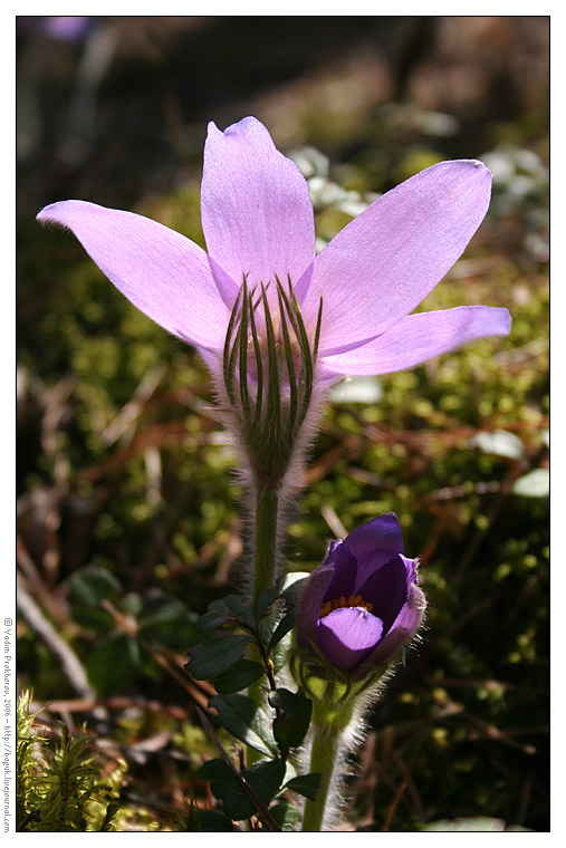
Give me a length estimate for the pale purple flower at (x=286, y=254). 6.5cm
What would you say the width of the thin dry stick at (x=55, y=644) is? 0.3cm
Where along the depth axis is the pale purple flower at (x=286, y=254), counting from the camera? 14.9cm
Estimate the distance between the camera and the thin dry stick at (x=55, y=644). 21.9cm
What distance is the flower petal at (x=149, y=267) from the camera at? 14.6cm
